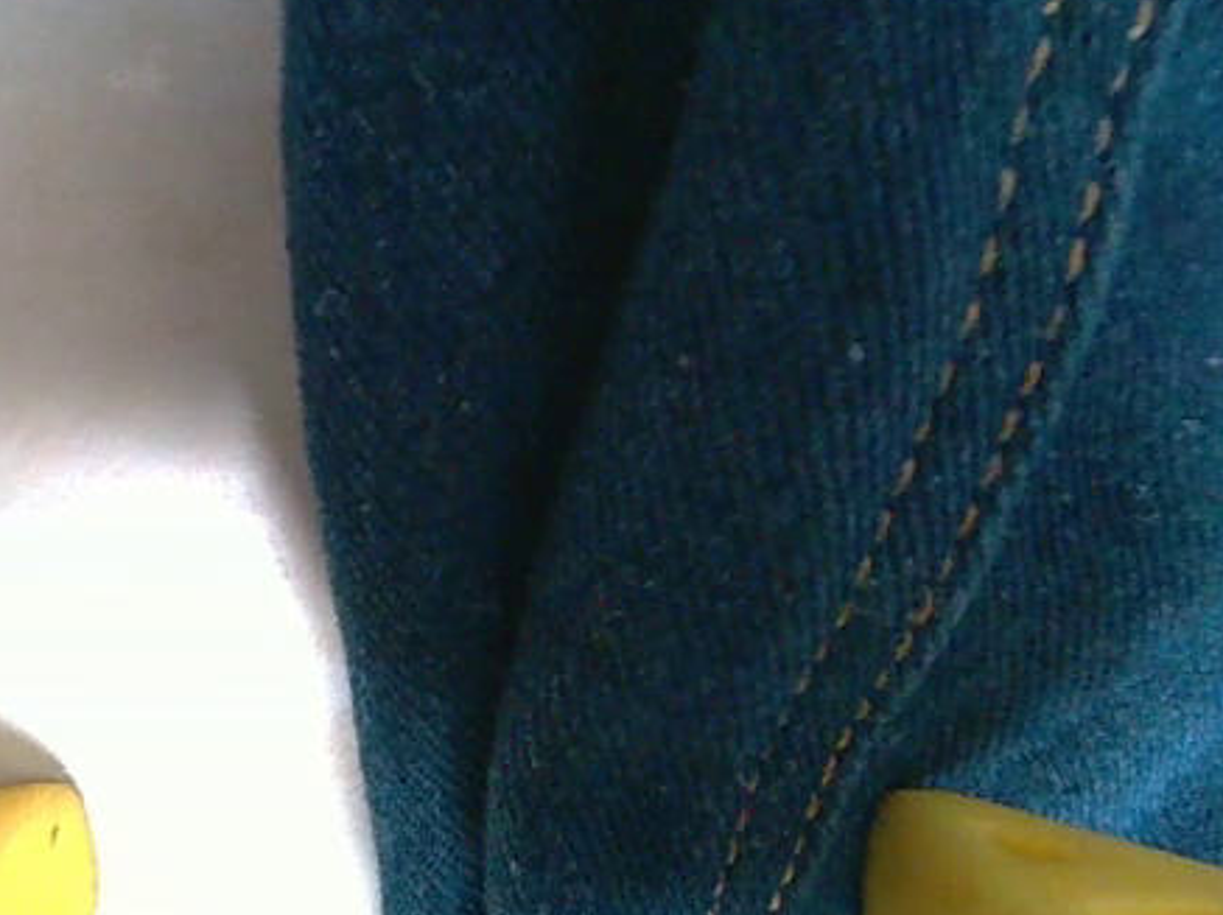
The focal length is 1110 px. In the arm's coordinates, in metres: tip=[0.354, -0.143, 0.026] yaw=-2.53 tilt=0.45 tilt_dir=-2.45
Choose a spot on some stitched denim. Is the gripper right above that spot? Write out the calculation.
Stitched denim: at (838, 216)
Where the gripper would land: (478, 839)
Offset right in the picture ≈ 0.015 m
Offset up in the picture ≈ 0.055 m
Picture right, in the arm's axes = (cos(yaw), sin(yaw)) = (cos(-2.53), sin(-2.53)) = (-0.819, -0.574)
Picture up, in the arm's axes = (-sin(yaw), cos(yaw)) = (0.574, -0.819)
Move = offset right × picture right + offset up × picture up = 0.015 × (-0.819, -0.574) + 0.055 × (0.574, -0.819) = (0.019, -0.054) m
Target = tip + move = (0.354, -0.143) + (0.019, -0.054) = (0.373, -0.197) m
Length of the move = √(0.019² + (-0.054)²) = 0.057 m
Lined up (within 0.02 m)? 0.057 ≥ 0.02, so no
